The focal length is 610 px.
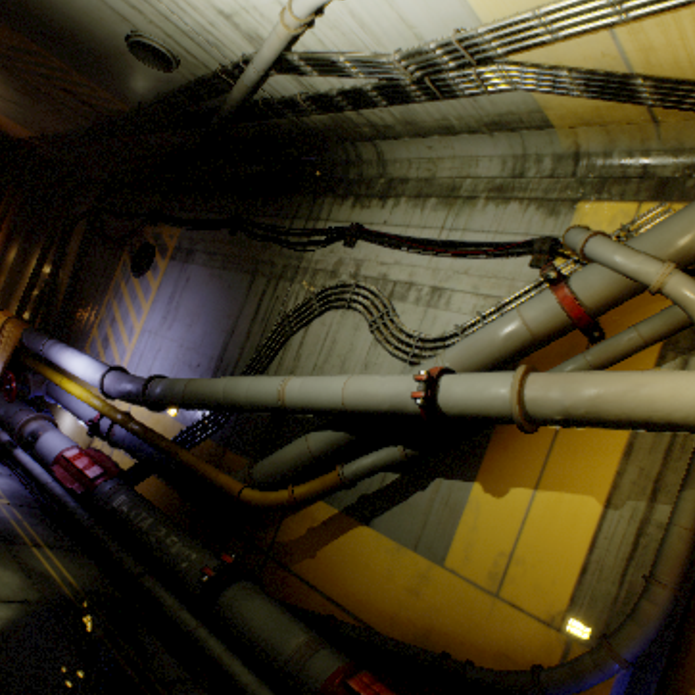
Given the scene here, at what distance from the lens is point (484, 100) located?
751cm

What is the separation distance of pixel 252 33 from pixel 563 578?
7.10 meters

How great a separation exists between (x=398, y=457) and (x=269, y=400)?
180 centimetres

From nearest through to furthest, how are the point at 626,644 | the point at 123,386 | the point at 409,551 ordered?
the point at 626,644 < the point at 409,551 < the point at 123,386

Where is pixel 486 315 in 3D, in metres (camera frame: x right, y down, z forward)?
(1.61, -0.37, 7.77)

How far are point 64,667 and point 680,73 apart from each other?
7885 mm

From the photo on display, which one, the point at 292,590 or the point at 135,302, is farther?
the point at 135,302

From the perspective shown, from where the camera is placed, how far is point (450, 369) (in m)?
6.75

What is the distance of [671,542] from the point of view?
228 inches

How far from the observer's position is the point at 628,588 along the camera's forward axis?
6096 millimetres

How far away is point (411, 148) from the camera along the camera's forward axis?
30.1 feet

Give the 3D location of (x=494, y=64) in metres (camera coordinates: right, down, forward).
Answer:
(1.45, -2.92, 6.70)

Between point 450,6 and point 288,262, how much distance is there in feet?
16.4

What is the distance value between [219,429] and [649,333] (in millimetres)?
6338

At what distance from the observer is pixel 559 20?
18.6 ft

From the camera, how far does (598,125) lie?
24.1 feet

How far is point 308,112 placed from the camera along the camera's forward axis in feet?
29.4

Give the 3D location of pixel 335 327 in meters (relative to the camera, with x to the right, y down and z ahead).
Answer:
(-0.25, -0.29, 9.26)

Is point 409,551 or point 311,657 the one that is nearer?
point 311,657

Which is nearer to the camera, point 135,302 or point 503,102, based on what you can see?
point 503,102

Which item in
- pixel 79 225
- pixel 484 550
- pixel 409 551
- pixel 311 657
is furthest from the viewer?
pixel 79 225

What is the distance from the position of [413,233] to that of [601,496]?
424 centimetres

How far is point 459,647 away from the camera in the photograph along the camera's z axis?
6762 mm
